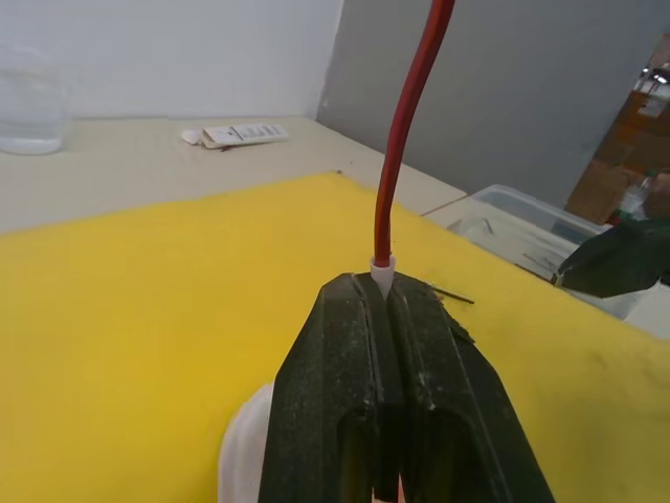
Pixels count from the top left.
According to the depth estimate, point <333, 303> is 7.5 cm from the camera.
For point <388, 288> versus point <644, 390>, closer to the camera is point <388, 288>.
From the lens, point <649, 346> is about 37.3 cm away.
